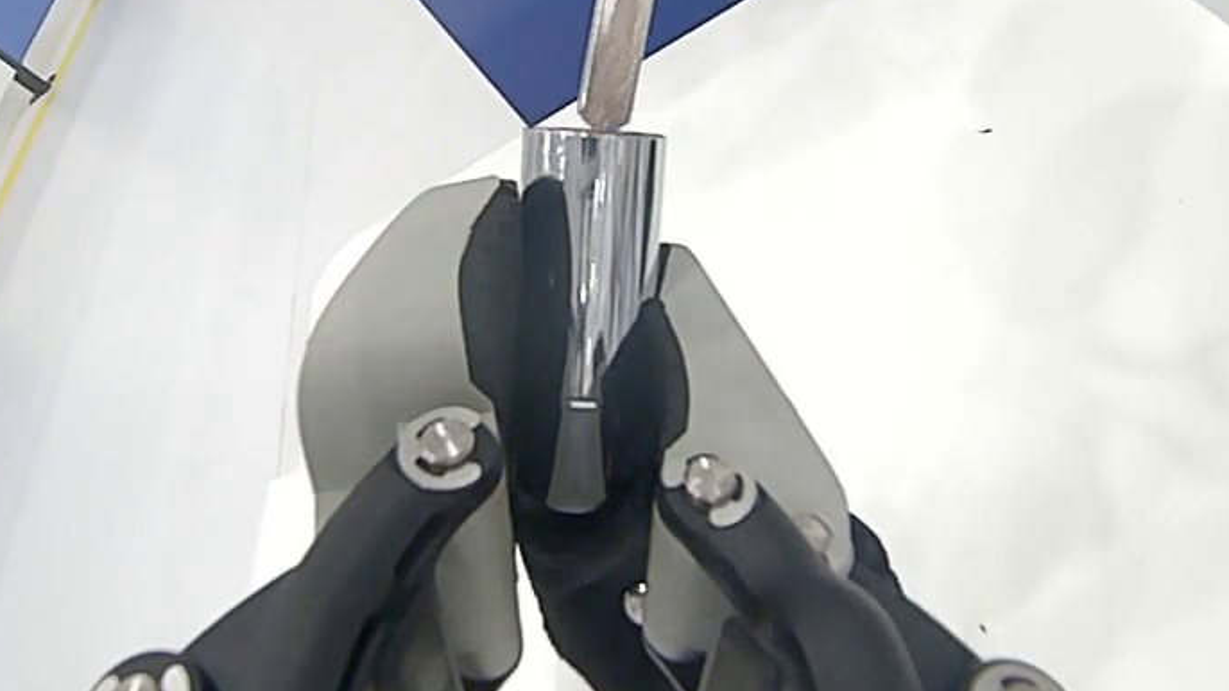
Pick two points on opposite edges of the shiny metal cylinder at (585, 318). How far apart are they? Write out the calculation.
Actual size: about 4.9 cm
Opposite edges: (577, 511), (593, 132)
Size in the image = sqrt((593 - 577)^2 + (511 - 132)^2) = 379 px
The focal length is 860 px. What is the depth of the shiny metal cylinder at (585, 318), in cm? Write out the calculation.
Depth = focal length * actual size / size in the image = 860 * 4.9 / 379 = 11.1 cm
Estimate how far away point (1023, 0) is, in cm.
48.1
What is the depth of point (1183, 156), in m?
0.382
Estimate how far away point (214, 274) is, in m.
2.120
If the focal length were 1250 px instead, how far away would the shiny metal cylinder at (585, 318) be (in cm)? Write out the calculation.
Depth = focal length * actual size / size in the image = 1250 * 4.9 / 379 = 16.2 cm
